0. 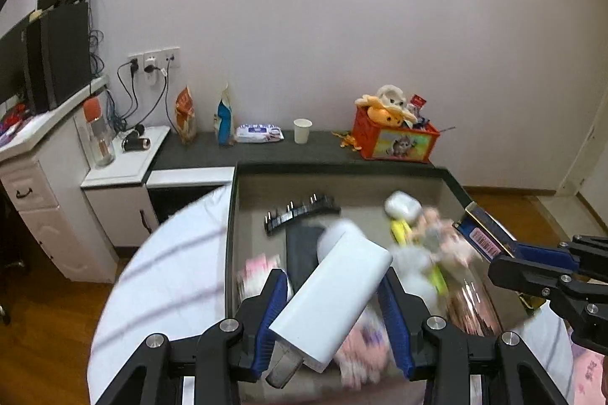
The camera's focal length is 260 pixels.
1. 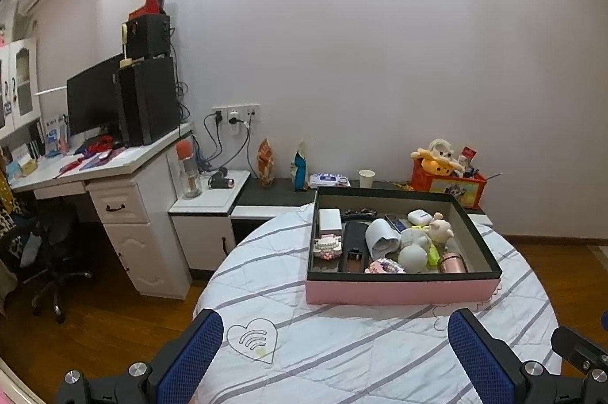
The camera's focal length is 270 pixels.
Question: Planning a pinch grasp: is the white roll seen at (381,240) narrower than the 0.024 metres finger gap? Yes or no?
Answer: no

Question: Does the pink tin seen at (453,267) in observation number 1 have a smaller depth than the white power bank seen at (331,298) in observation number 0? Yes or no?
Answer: no

